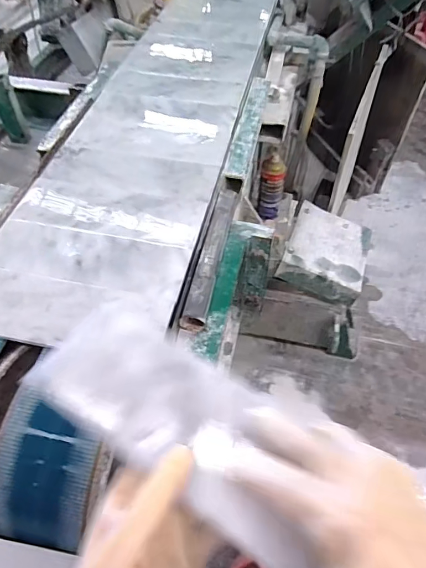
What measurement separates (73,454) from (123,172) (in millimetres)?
477

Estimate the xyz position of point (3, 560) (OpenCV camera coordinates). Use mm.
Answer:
(-244, 323, 498)

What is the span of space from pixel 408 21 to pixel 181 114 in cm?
78.4

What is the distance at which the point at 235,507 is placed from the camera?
0.299 meters

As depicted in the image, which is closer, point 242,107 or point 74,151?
point 74,151

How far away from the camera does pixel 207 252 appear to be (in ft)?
2.091

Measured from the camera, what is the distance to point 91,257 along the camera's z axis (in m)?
0.632

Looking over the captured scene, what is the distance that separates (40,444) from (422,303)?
55.19 inches

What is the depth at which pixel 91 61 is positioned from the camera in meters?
1.213

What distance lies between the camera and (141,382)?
0.368 m

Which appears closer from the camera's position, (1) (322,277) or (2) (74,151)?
(2) (74,151)

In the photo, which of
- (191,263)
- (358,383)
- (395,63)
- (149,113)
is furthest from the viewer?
(395,63)

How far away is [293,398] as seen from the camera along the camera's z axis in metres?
1.289

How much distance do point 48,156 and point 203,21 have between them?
26.60 inches

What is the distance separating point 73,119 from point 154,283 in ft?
1.557

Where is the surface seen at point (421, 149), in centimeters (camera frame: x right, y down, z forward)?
(103.8, -67.0, 212.2)

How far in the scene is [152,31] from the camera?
113.2 cm

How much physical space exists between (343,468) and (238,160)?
0.616 meters

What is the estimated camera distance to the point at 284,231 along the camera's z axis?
3.897 ft

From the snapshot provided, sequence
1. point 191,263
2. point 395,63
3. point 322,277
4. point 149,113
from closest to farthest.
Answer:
1. point 191,263
2. point 149,113
3. point 322,277
4. point 395,63

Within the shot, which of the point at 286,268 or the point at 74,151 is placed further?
the point at 286,268

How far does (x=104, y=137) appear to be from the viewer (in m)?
0.819

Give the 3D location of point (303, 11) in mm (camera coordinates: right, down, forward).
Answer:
(277, -834, 1307)
